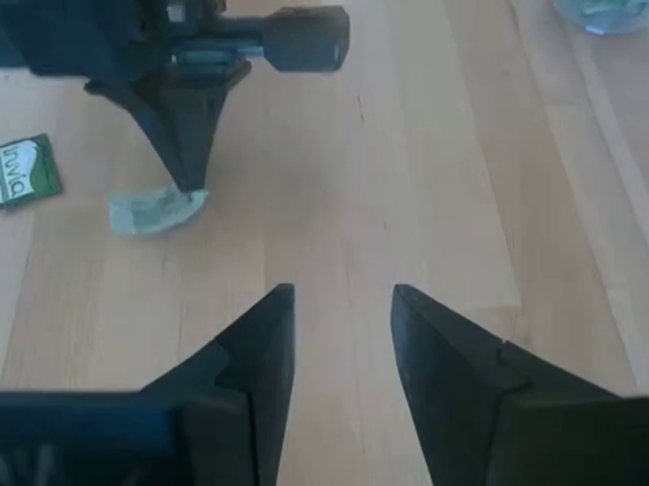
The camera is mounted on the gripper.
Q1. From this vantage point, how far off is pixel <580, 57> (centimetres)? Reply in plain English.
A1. Seen from the camera, pixel <580, 57> lies at a depth of 31.8 centimetres.

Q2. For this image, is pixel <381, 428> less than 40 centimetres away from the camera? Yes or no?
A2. Yes

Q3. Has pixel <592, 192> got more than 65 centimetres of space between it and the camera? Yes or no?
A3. No

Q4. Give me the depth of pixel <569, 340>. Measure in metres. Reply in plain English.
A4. The depth of pixel <569, 340> is 0.235 metres.

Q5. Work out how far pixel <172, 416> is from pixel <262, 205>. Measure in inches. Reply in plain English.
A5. Taking depth into account, pixel <172, 416> and pixel <262, 205> are 9.2 inches apart.

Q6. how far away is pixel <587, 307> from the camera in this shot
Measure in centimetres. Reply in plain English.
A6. Along the camera's viewing axis, pixel <587, 307> is 24.3 centimetres out.

